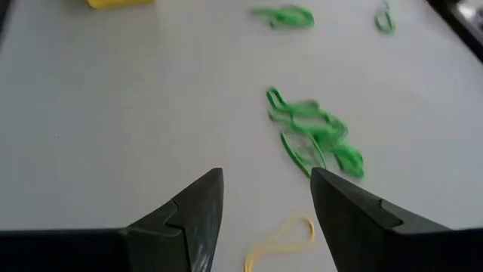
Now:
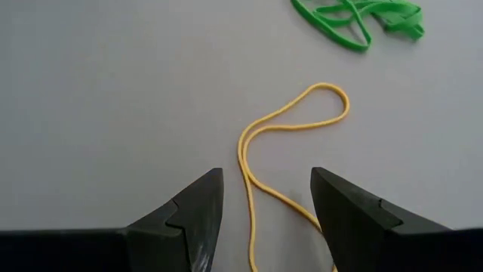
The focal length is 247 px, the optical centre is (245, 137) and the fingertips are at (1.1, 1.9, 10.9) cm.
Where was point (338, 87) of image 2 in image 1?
[308, 217]
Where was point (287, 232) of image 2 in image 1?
out of view
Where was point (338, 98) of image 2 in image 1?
[308, 227]
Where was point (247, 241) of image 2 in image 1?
out of view
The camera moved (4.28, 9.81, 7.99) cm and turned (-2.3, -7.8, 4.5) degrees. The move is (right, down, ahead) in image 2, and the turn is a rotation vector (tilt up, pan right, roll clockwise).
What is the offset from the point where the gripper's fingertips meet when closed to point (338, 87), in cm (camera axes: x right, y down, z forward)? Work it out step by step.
In image 1: (308, 217)
Lens distortion: small
With the camera's turn undone = (308, 217) rotated by (2.3, 7.8, -4.5) degrees = (350, 203)
Disparity in y = 203 - 87 = 116 px
Pixels from centre = 203 - 137 = 66 px
Depth = (focal length × move down - pixels from centre × move ahead) / disparity = (247 × 9.81 - 66 × 7.99) / 116 = (2423.07 - 527.34) / 116 = 1895.73 / 116 = 16.3 cm
Right of the camera = (x - centre x) × depth / focal length = (338 - 245) × 16.3 / 247 = 6.1 cm
Down from the camera = (y - centre y) × depth / focal length = (87 - 137) × 16.3 / 247 = -3.3 cm
From the fingertips = (right, down, depth) - fingertips = (6.1, -3.3, 16.3) - (1.1, 1.9, 10.9) = (5.0, -5.2, 5.4) cm
Between the fingers? no
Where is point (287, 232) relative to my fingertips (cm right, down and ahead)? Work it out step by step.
In image 1: out of view, so can't triangulate
Estimated depth ≈ 12.0 cm
Right of the camera = (x - centre x) × depth / focal length = (287 - 245) × 12.0 / 247 = 2.0 cm
Down from the camera = (y - centre y) × depth / focal length = (232 - 137) × 12.0 / 247 = 4.6 cm
From the fingertips = (right, down, depth) - fingertips = (2.0, 4.6, 12.0) - (1.1, 1.9, 10.9) = (0.9, 2.7, 1.1) cm
Between the fingers? no
